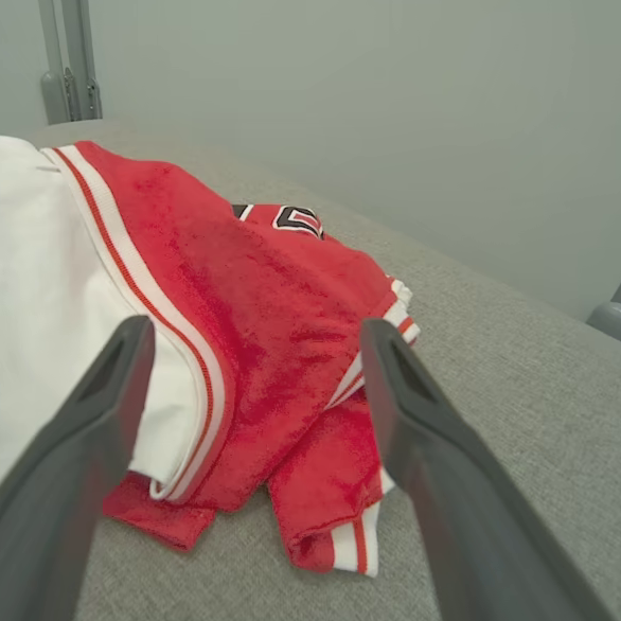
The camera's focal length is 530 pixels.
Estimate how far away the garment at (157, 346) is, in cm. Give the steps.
Real span ~ 13.7 cm
Endpoints: (127, 522), (188, 174)
Span in the image = sqrt((188 - 127)**2 + (522 - 174)**2) = 353 px
Distance from the camera = focal length * real span / span in the image = 530 * 13.7 / 353 = 20.6 cm
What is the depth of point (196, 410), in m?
0.18
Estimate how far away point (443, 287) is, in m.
0.32
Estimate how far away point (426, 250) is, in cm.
36.5
